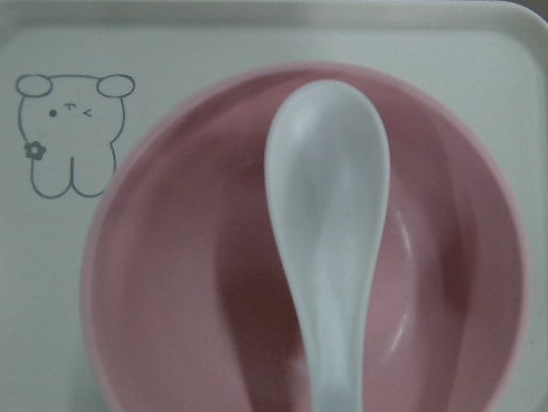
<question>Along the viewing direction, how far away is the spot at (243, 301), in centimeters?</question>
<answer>23.6 centimeters</answer>
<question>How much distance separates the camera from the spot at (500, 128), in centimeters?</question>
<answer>26.0 centimeters</answer>
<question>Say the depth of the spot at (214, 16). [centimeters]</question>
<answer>26.1 centimeters</answer>
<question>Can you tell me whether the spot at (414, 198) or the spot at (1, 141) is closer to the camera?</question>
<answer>the spot at (414, 198)</answer>
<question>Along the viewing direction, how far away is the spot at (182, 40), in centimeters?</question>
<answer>26.3 centimeters</answer>
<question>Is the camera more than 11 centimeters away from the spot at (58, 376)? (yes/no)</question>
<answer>yes</answer>
